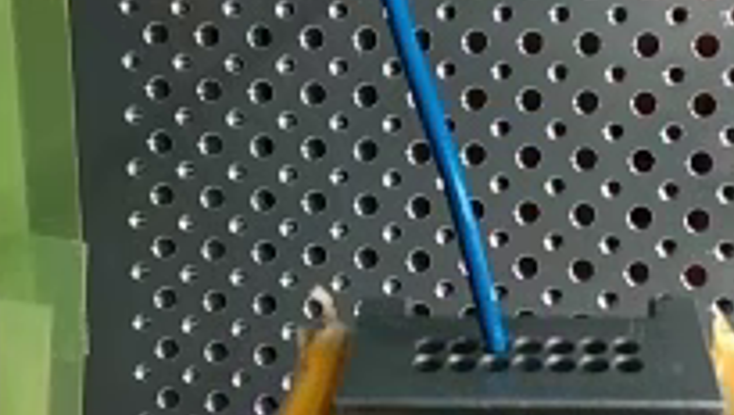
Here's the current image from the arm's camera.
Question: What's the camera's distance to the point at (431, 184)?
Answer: Approximately 0.390 metres.

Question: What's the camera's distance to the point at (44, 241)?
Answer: Approximately 0.441 metres.

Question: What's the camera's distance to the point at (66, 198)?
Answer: Approximately 0.436 metres.

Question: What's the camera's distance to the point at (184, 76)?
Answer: Approximately 0.413 metres.

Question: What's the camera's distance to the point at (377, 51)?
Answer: Approximately 0.389 metres.

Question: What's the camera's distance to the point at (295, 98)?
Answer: Approximately 0.401 metres.

